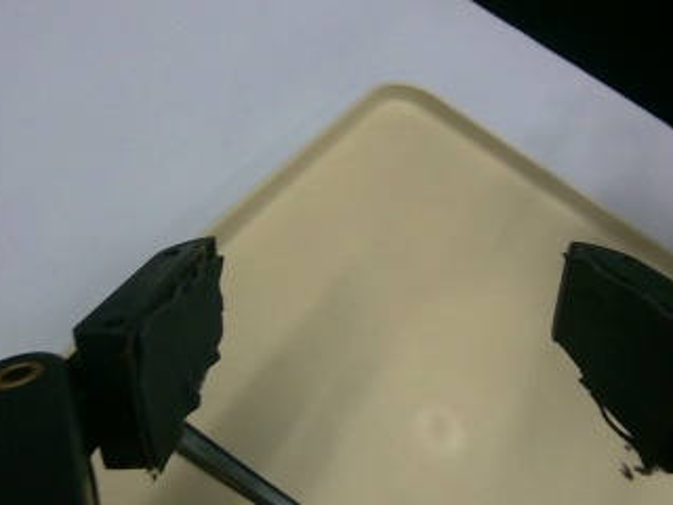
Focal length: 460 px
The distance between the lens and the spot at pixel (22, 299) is 179 mm.
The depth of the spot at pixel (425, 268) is 241 mm.
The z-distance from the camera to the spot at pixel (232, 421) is 174 mm.
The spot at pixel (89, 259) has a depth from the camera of 195 mm.
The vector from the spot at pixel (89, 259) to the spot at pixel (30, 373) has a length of 144 mm.
